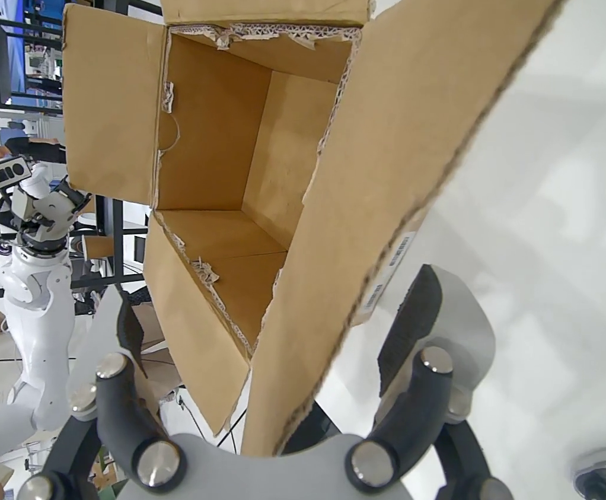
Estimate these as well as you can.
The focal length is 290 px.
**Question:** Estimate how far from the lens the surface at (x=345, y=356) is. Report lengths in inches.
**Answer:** ~14.6 inches.

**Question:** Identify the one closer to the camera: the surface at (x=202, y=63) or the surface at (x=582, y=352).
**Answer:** The surface at (x=582, y=352).

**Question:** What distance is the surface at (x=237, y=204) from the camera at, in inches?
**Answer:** ~19.1 inches.

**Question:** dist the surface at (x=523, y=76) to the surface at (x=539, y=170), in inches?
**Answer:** ~2.9 inches.

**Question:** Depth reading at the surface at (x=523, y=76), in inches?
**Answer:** ~8.5 inches.

